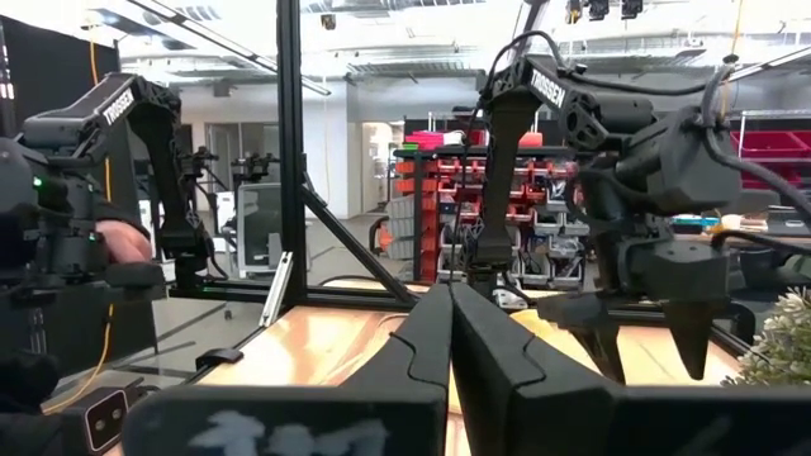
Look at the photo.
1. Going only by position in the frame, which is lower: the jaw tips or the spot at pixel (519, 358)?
the spot at pixel (519, 358)
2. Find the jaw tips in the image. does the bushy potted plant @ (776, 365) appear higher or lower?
lower
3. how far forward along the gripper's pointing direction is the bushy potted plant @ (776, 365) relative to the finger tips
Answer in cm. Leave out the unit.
13.0
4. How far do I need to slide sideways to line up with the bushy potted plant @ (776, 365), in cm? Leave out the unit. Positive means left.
-23.8
